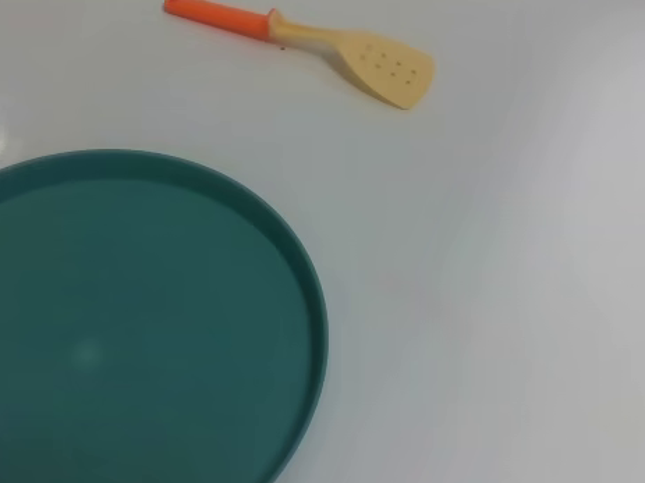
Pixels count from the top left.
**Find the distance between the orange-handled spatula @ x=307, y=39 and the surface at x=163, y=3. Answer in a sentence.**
The segment joining the orange-handled spatula @ x=307, y=39 and the surface at x=163, y=3 has a length of 10.5 cm.

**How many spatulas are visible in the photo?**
One spatula

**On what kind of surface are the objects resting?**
The objects are resting on a plain, smooth white surface.

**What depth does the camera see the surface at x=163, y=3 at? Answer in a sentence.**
The camera sees the surface at x=163, y=3 at a depth of 56.2 cm.

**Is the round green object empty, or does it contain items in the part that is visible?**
It is empty

